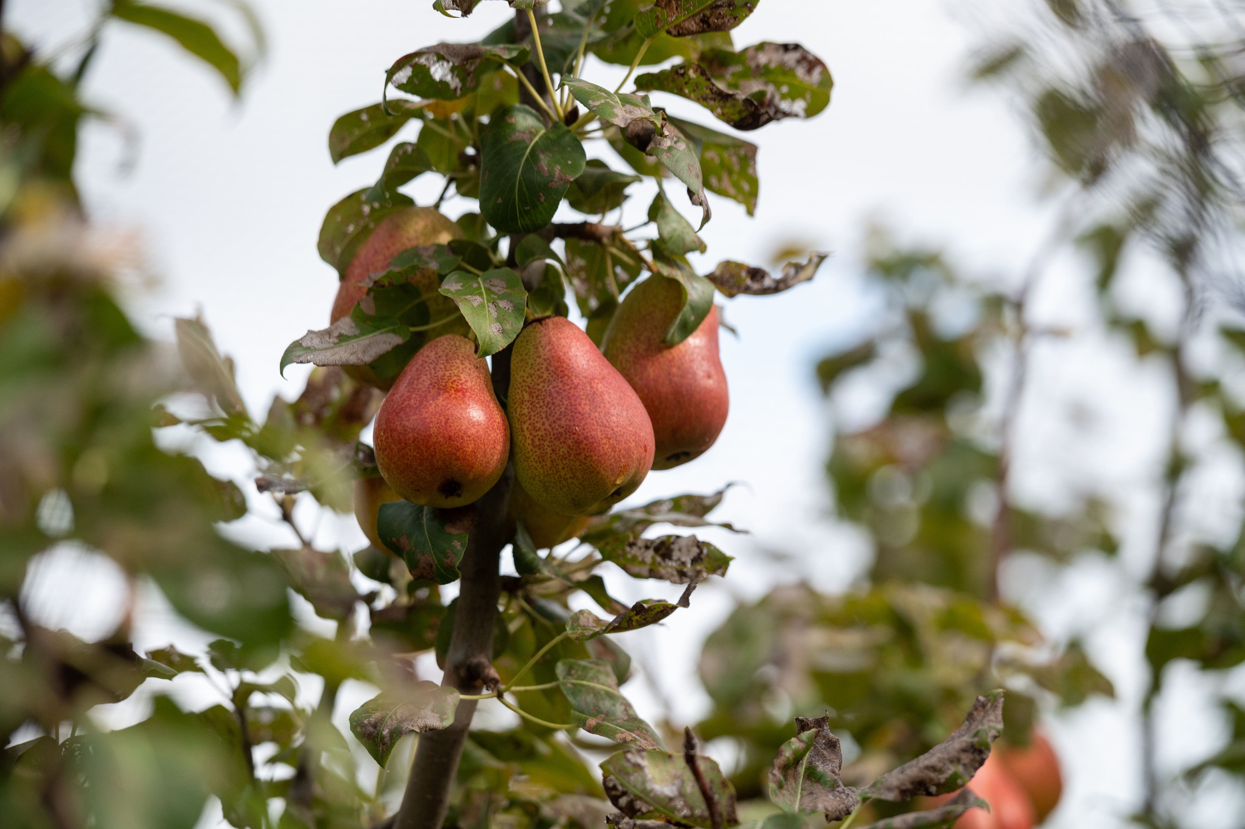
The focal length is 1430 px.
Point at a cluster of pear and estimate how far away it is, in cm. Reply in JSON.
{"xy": [547, 402], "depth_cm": 65.5}
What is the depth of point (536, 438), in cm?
65.6
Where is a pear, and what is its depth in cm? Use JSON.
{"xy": [574, 421], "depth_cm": 64.4}
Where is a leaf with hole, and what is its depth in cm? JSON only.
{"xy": [526, 170], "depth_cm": 64.7}
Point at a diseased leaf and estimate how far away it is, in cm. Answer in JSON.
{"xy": [945, 757], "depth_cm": 60.0}
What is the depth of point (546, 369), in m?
0.662
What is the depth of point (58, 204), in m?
0.976
